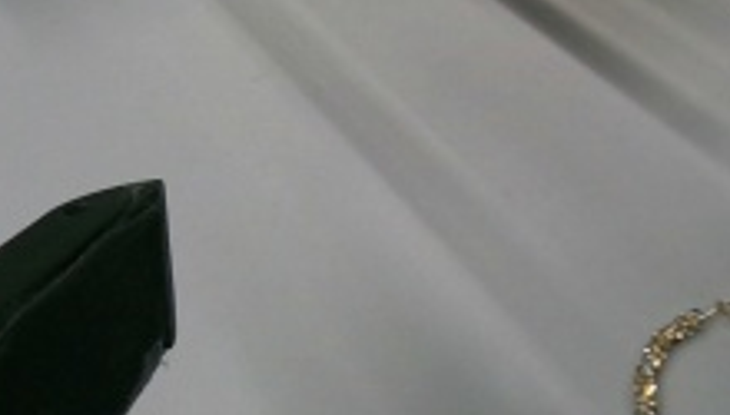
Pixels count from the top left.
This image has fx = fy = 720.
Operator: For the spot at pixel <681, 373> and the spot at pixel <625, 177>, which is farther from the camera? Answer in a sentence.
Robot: The spot at pixel <625, 177> lies farther out.
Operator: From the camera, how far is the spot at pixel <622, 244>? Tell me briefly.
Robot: Maybe 0.174 meters.
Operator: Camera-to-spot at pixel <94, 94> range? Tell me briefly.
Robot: Roughly 0.247 meters.
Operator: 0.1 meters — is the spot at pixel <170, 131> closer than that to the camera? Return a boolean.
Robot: false
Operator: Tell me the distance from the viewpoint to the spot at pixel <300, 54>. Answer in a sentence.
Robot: It's 0.236 meters away.
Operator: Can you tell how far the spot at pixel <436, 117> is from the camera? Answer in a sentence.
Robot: It's 0.209 meters away.
